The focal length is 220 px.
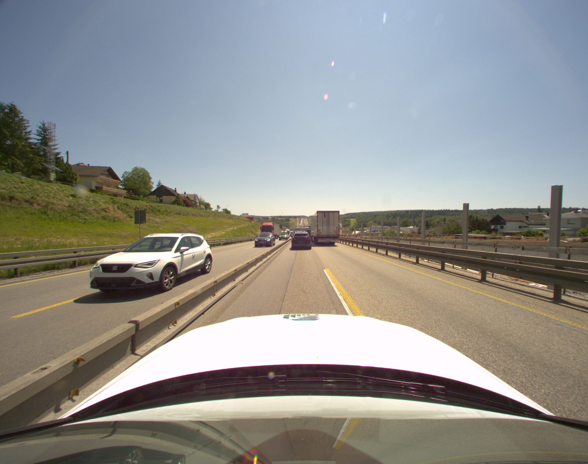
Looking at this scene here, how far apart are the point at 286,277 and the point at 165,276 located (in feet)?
11.6

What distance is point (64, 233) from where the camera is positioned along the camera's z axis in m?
22.2

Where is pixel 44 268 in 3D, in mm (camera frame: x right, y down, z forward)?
(-10241, 1494, 8890)

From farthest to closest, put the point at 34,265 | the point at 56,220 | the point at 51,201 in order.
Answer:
1. the point at 51,201
2. the point at 56,220
3. the point at 34,265

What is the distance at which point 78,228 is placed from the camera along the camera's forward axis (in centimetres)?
2576

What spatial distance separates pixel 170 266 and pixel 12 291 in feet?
14.3

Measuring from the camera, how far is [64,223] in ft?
87.9

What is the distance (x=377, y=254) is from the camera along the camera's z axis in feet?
49.3

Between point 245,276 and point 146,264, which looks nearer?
point 146,264

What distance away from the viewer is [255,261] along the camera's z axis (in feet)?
30.9

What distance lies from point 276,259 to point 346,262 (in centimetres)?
381

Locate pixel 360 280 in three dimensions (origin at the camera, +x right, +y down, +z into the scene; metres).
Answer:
(1.93, 1.52, 6.78)

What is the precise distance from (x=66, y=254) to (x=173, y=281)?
6.71 metres

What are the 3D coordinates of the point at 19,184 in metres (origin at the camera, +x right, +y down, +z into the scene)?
(-35.82, -5.88, 28.33)

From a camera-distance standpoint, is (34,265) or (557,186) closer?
(34,265)

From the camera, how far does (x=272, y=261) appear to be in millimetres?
11596

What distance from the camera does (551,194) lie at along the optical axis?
369 inches

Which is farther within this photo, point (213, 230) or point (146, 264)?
point (213, 230)

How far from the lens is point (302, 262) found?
10999 mm

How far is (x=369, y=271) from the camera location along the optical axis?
843 cm

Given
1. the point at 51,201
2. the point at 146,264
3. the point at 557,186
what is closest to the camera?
the point at 146,264

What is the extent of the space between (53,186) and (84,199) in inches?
150

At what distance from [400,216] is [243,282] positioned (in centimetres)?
2197
